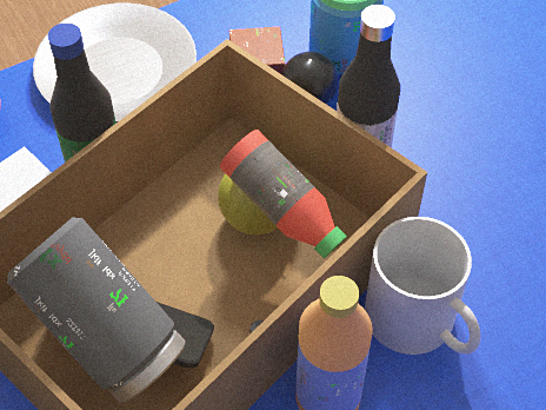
From the viewpoint of this photo, the spot at 274,290 is 96.3 centimetres away.
From the viewpoint of this photo, the spot at 144,361 is 78.4 centimetres away.
The spot at 54,182 is at a depth of 90.1 centimetres.
Between the spot at 218,219 and the jar located at 98,310, the one more in the foreground is the jar located at 98,310.
